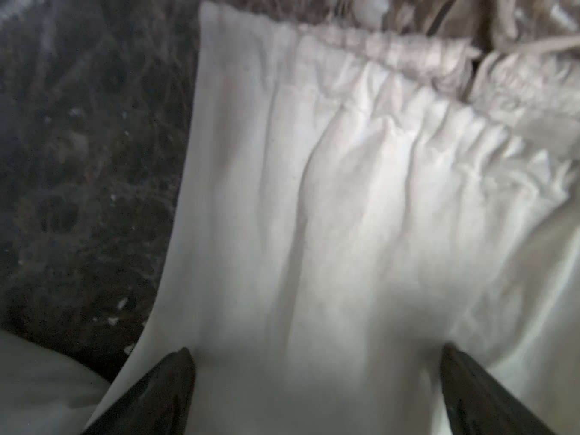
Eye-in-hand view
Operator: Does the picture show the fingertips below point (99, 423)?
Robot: no
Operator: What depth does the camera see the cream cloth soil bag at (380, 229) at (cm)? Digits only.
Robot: 9.1
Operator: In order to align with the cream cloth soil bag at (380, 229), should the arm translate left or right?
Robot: right
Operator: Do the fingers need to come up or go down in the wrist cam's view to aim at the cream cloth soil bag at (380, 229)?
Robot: up
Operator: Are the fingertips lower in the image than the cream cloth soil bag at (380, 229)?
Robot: yes
